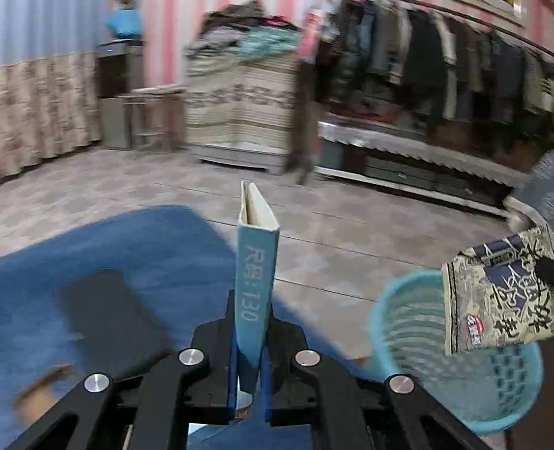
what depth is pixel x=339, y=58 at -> About 62.5 inches.
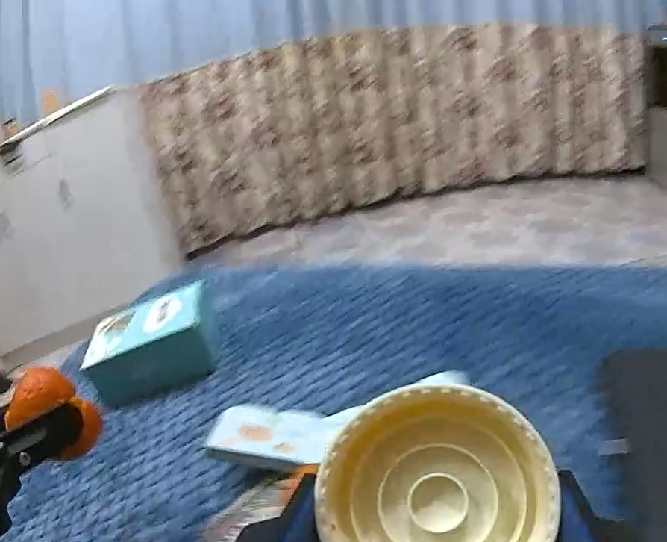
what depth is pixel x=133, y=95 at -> About 66.4 inches.
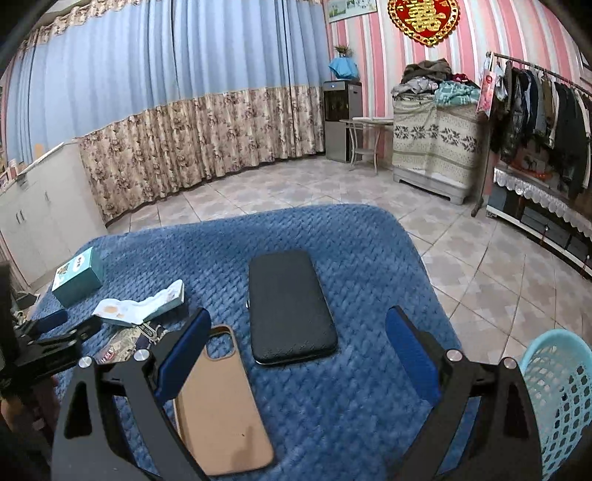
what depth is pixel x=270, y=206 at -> About 64.7 inches.
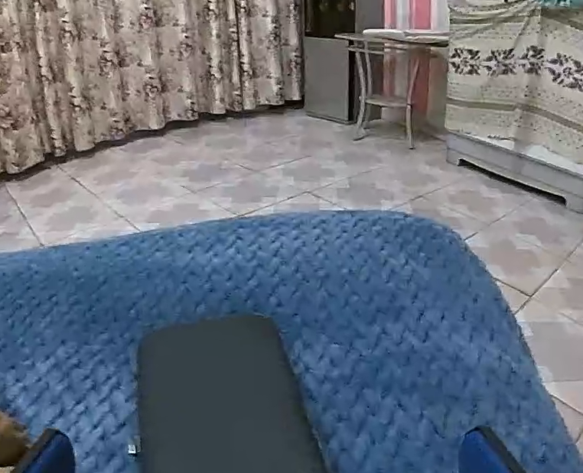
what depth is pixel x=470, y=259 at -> About 14.1 inches.
